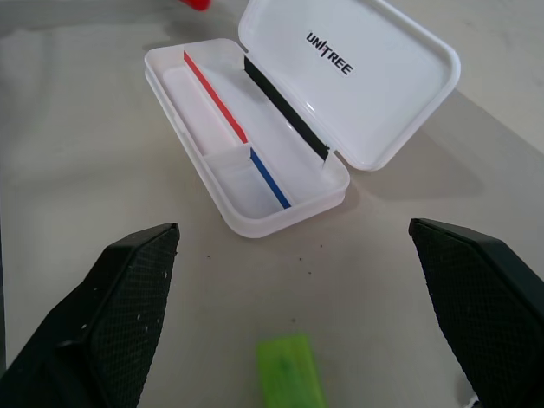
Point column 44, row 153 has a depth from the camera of 9 in.
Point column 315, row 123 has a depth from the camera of 10 in.
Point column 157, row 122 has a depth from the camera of 10 in.
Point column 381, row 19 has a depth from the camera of 8 in.
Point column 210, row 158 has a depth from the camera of 9 in.
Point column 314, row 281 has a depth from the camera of 8 in.
